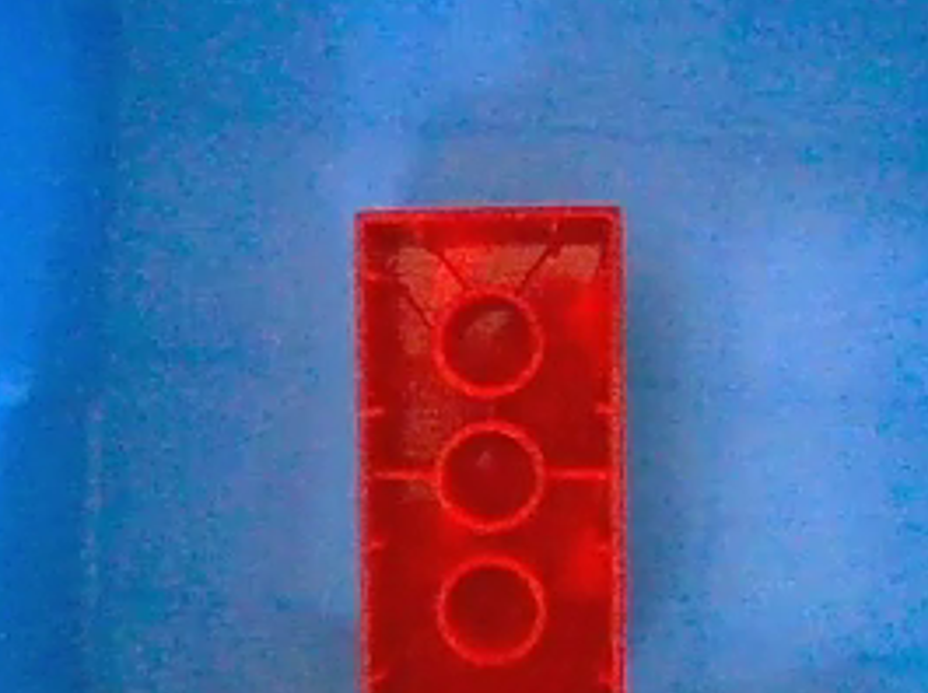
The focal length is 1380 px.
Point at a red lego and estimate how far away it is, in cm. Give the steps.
Pixel: (488, 309)
Endpoints: (363, 477), (623, 475)
Size in pixels = √((623 - 363)² + (477 - 475)²) = 260 px
Actual size ≈ 3.1 cm
Depth = focal length × actual size / size in pixels = 1380 × 3.1 / 260 = 16.5 cm
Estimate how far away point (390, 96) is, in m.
0.185
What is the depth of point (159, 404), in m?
0.190
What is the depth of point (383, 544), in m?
0.166
